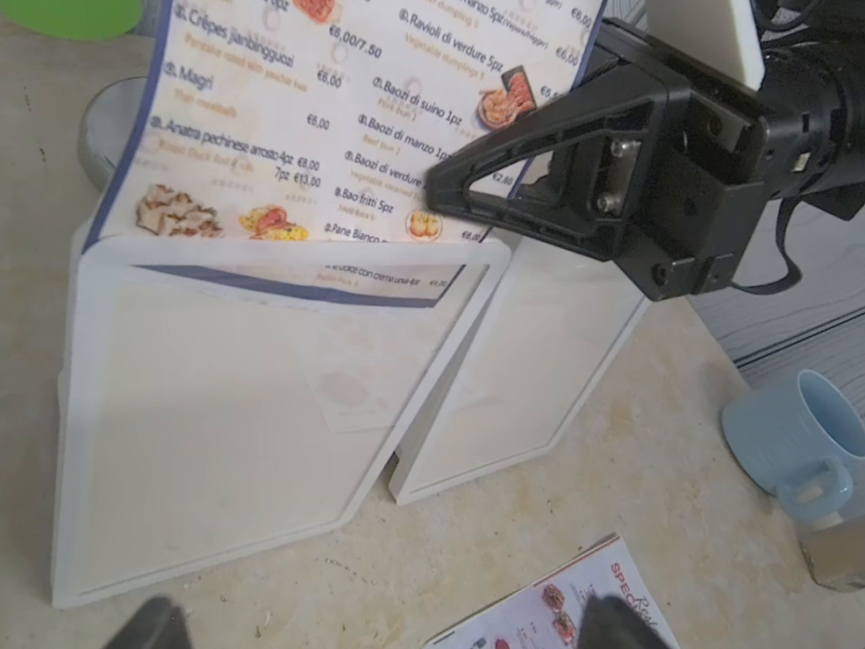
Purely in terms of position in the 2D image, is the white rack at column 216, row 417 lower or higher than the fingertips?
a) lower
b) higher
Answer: b
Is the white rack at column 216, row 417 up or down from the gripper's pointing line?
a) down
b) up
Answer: a
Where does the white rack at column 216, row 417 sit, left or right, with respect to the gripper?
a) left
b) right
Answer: a
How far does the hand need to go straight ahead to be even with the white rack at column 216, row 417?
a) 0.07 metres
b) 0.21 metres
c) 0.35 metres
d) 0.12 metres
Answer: d
